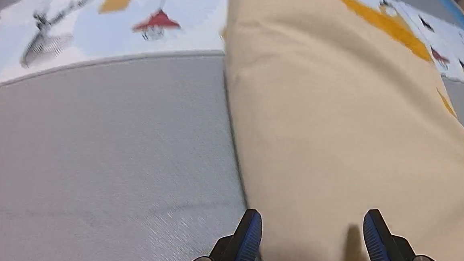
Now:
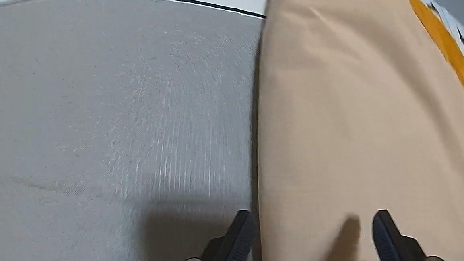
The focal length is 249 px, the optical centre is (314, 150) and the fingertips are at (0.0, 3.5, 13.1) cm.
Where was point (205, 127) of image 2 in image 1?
[192, 153]
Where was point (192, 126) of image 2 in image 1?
[181, 153]
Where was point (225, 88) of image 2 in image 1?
[204, 119]
